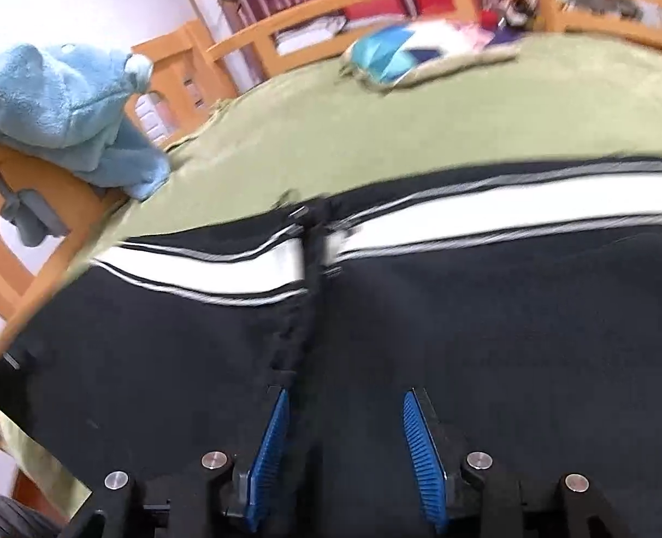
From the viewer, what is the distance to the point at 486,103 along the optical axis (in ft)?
1.287

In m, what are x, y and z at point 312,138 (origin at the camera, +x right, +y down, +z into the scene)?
(-0.028, -0.195, 0.476)

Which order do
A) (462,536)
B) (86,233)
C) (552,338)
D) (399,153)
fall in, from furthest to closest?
(86,233), (399,153), (552,338), (462,536)

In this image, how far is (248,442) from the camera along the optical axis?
0.079 m

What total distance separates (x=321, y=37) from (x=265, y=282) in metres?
1.935

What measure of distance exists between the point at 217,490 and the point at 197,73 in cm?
130.3

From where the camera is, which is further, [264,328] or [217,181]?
[217,181]

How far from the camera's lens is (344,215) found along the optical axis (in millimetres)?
250

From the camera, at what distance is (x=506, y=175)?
0.217m

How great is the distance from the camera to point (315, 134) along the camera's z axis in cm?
48.8

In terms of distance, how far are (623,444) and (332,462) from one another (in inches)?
5.20

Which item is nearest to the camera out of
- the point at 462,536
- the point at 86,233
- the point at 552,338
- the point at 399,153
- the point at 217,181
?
the point at 462,536

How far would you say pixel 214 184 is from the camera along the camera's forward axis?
496mm

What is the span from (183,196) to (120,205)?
295 millimetres

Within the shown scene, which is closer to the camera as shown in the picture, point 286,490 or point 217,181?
point 286,490

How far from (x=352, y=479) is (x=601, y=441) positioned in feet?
0.365

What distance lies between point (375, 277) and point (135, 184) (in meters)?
0.678

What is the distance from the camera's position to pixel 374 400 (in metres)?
0.148

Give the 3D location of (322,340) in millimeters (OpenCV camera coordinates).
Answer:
(-5, 39, 183)

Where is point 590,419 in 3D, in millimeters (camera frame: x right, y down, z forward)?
(112, 61, 102)

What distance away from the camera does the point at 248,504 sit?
59mm

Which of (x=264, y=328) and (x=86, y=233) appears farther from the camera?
(x=86, y=233)

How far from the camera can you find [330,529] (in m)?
0.106
